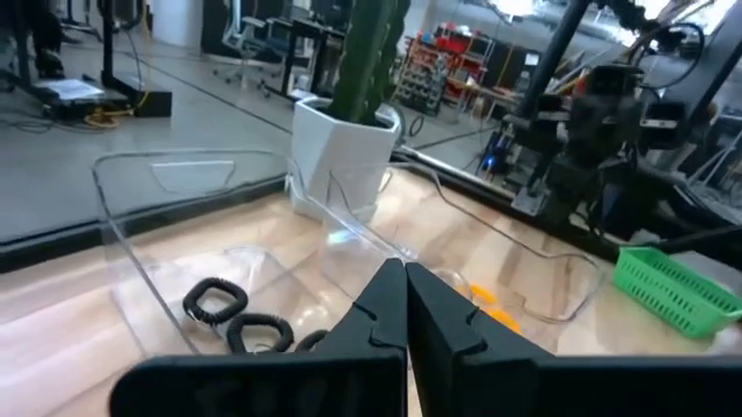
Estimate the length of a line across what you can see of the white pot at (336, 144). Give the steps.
True size ≈ 13.5 cm
Edge pixels: (291, 151), (386, 164)
Apparent size = √((386 − 291)² + (164 − 151)²) = 96 px
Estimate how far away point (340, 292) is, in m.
0.33
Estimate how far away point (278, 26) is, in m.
3.82
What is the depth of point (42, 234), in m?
0.29
